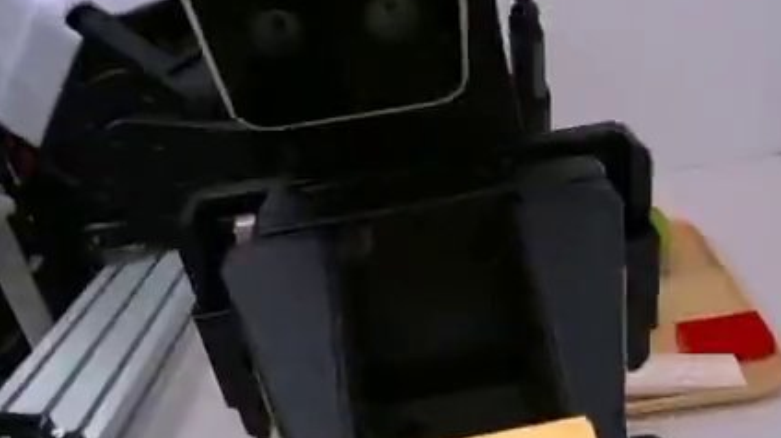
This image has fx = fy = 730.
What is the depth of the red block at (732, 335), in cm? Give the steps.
Actual size: about 6.9 cm
Edges: (676, 335), (772, 335)
Size in pixels = 772 - 676 = 96 px
Distance from the camera = focal length * actual size / size in pixels = 730 * 6.9 / 96 = 52.5 cm
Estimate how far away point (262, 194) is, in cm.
15.6
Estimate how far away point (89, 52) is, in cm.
21.5
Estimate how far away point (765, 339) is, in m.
0.531
